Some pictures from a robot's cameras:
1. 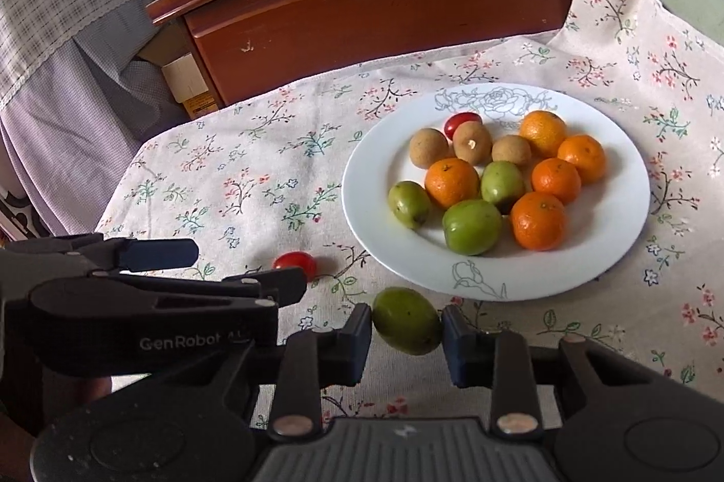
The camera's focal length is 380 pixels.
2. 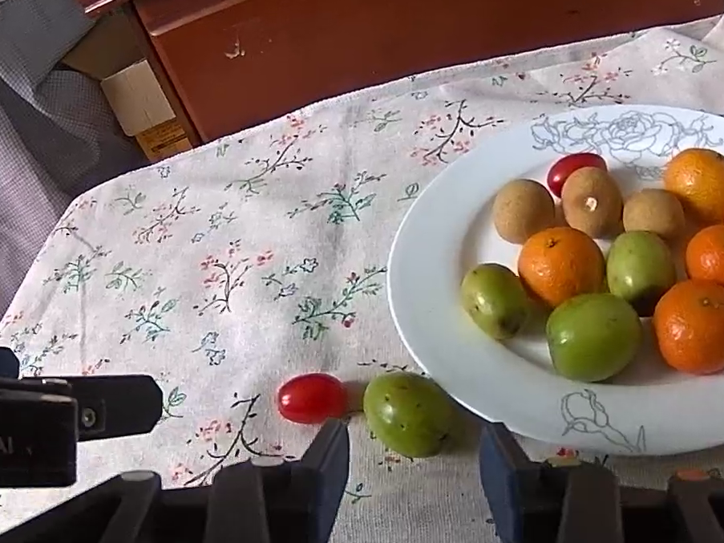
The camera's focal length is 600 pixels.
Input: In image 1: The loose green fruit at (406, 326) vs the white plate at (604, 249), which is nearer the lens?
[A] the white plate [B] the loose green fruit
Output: [B]
